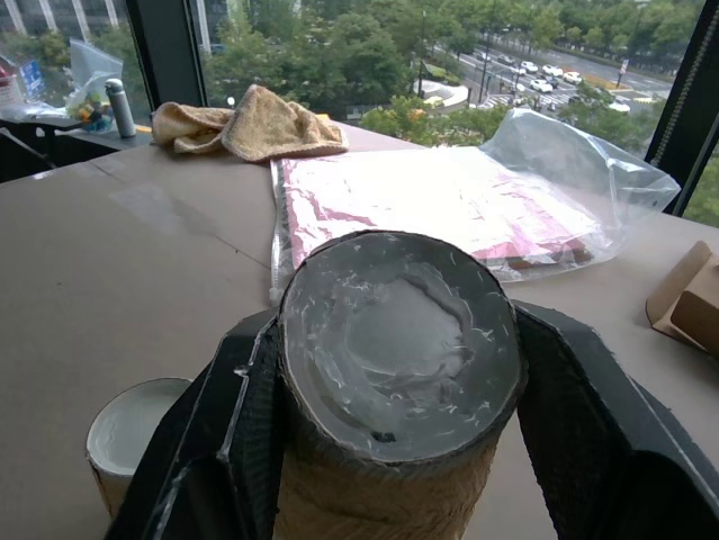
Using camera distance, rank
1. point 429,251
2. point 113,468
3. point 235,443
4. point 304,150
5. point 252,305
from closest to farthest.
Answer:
point 235,443 → point 429,251 → point 113,468 → point 252,305 → point 304,150

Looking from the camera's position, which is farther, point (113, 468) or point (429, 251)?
point (113, 468)

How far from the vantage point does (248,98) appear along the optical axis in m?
0.664

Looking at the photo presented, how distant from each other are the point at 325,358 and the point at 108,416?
15.7cm

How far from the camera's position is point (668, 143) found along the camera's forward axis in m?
0.608

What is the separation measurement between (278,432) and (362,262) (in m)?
0.040

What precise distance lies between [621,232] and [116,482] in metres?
0.430

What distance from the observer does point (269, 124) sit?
2.183 ft

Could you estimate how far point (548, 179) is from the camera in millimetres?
486

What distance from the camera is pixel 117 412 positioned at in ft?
0.637

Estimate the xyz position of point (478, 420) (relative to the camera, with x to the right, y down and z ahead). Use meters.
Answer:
(0.021, 0.027, 0.079)

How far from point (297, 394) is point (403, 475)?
0.90 inches

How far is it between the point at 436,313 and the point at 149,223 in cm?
46.3

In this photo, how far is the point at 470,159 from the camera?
0.571 metres

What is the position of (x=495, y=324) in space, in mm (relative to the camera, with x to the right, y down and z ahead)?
(28, 11, 91)

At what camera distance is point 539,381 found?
3.25 inches

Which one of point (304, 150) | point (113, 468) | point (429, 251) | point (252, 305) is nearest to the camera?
point (429, 251)

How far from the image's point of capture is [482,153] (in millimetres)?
585

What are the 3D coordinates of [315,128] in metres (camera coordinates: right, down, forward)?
(-0.065, -0.211, 0.660)

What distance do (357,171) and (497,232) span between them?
21.9 cm

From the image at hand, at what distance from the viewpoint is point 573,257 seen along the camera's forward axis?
388 mm

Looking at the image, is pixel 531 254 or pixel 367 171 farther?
pixel 367 171

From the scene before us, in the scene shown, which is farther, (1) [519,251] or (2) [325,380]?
(1) [519,251]
